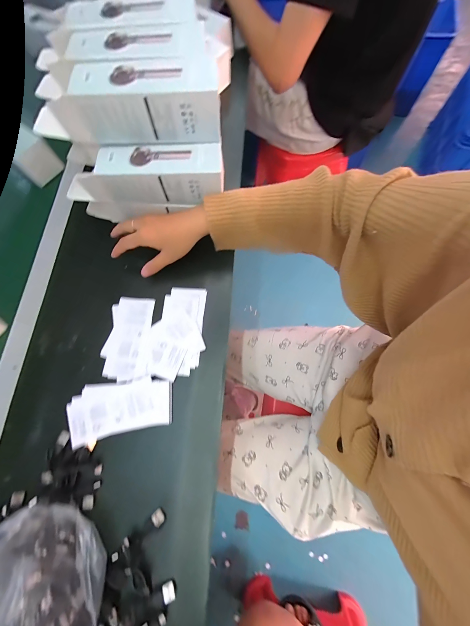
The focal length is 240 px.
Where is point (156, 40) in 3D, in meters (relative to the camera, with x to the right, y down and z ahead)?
(-0.090, -0.314, 0.273)

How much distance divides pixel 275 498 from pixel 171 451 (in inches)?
8.45

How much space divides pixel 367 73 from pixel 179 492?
918mm

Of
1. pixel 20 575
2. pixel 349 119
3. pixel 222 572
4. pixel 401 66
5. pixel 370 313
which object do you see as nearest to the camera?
pixel 20 575

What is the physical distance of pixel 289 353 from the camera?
0.505 metres

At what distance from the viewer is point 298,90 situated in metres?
0.631

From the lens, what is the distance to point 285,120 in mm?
696

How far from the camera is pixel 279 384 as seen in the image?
0.511 metres

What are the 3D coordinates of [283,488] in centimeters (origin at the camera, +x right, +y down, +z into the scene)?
(8.4, 30.3, 40.9)

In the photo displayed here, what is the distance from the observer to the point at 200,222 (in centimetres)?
32.7

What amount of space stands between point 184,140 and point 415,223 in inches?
11.25

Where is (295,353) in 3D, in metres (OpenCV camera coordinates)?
(0.129, 0.086, 0.502)

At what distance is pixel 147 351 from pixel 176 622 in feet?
1.017

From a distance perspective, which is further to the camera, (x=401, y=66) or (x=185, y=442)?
(x=401, y=66)

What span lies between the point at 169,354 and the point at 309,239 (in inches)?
10.89

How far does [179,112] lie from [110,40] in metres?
0.122

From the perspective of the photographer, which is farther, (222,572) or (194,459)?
(222,572)

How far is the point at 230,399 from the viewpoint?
27.16 inches

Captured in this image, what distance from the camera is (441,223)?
20.3 cm

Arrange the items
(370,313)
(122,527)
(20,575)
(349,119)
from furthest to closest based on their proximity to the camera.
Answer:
(349,119) > (370,313) > (122,527) > (20,575)

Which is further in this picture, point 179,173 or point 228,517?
point 228,517

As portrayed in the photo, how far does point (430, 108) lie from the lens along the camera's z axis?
4.633 ft

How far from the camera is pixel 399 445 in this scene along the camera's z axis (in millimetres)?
245
